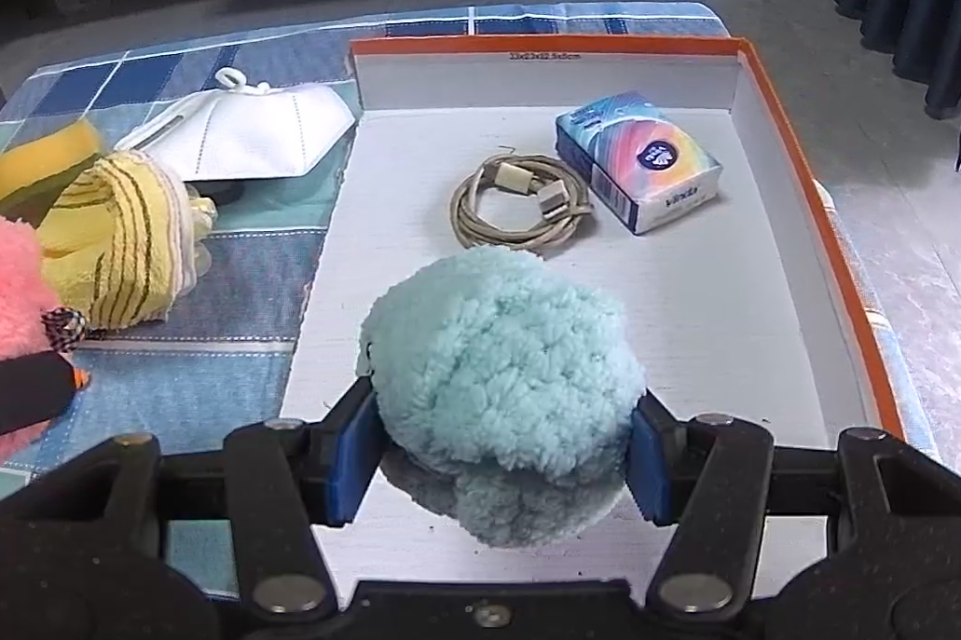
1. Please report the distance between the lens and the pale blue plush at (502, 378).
around 10.7 centimetres
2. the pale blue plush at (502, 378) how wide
around 4.3 centimetres
